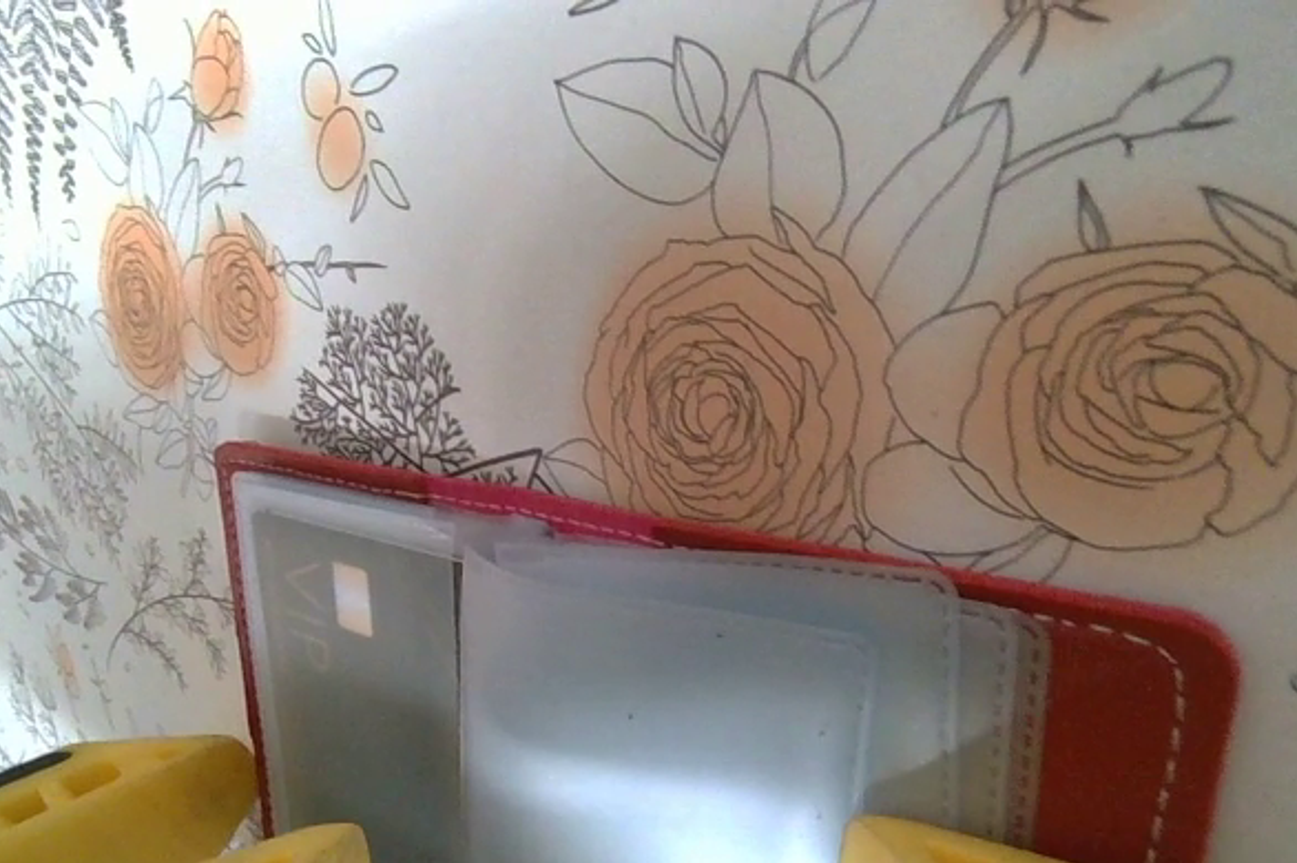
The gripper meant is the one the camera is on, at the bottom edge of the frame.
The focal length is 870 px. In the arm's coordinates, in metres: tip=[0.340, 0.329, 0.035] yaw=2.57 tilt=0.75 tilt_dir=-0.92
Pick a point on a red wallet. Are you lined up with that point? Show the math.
Red wallet: pixel (1140, 687)
Spot straight below the gripper: (676, 815)
Gap right in the picture ≈ 0.044 m
Gap up in the picture ≈ 0.025 m
Picture right, in the arm's axes = (cos(yaw), sin(yaw)) = (cos(2.57), sin(2.57)) = (-0.841, 0.541)
Picture up, in the arm's axes = (-sin(yaw), cos(yaw)) = (-0.541, -0.841)
Move = gap right × picture right + gap up × picture up = 0.044 × (-0.841, 0.541) + 0.025 × (-0.541, -0.841) = (-0.051, 0.003) m
Goal = tip + move = (0.340, 0.329) + (-0.051, 0.003) = (0.289, 0.332) m
Distance to move = √((-0.051)² + 0.003²) = 0.051 m
Lined up (within 0.02 m)? 0.051 ≥ 0.02, so no
